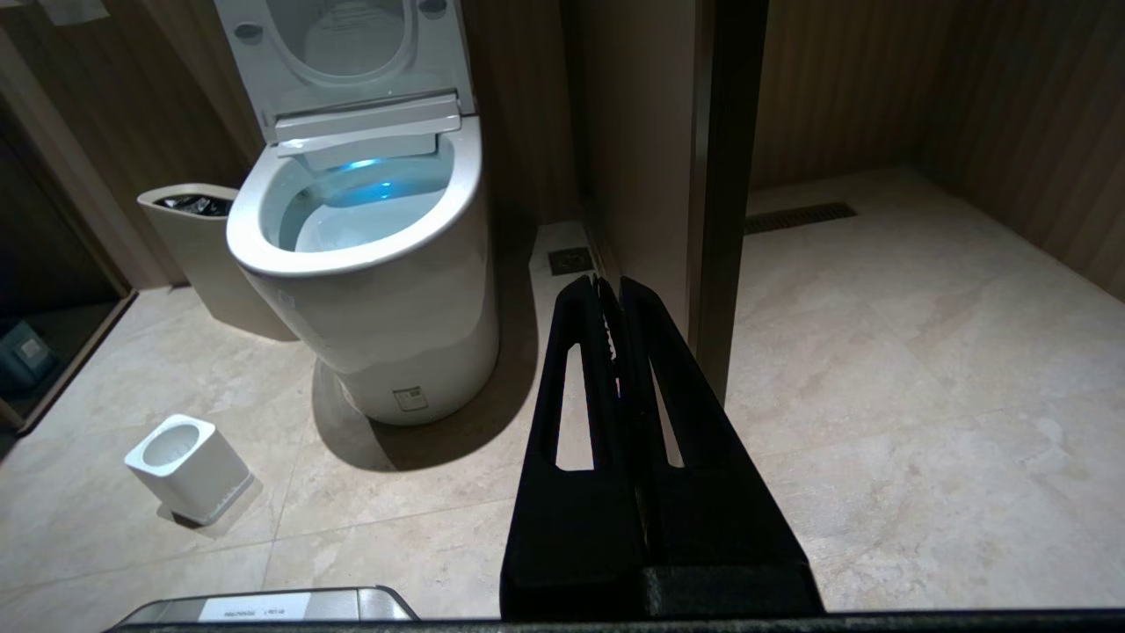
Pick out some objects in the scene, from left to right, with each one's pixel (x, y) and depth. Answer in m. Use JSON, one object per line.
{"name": "white toilet brush holder", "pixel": [185, 462], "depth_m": 0.833}
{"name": "beige trash can", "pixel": [198, 243], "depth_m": 1.123}
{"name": "white toilet", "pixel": [361, 220], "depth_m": 1.065}
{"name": "metal floor drain", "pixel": [571, 260], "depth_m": 1.354}
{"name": "metal floor drain", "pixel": [816, 214], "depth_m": 1.351}

